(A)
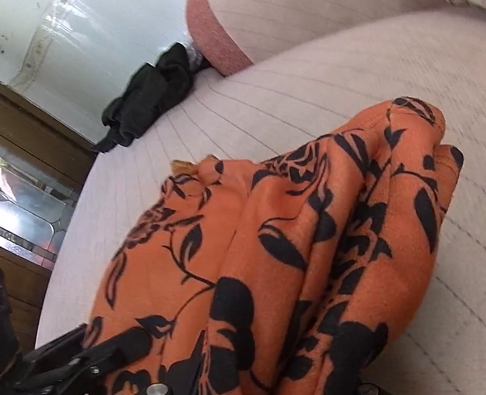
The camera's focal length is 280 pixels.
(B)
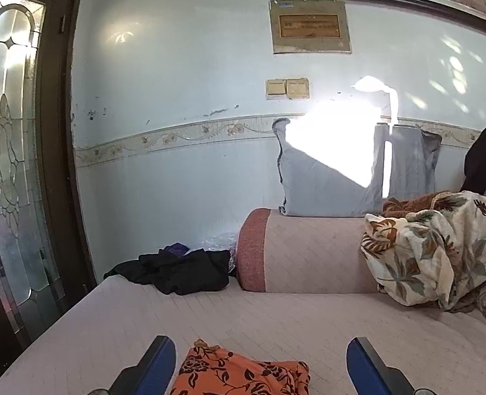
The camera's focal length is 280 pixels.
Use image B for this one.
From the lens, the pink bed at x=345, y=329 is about 601 mm away.
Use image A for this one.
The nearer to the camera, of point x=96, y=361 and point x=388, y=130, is point x=388, y=130.
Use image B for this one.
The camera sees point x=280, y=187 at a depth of 1131 mm.
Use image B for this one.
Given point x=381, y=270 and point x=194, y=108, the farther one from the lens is point x=194, y=108.
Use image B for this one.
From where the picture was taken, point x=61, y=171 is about 1125 mm away.
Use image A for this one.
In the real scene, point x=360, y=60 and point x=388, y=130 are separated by 236 mm, point to point.
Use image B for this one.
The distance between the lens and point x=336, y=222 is 922 mm.
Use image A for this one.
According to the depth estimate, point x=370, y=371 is 105 mm from the camera.
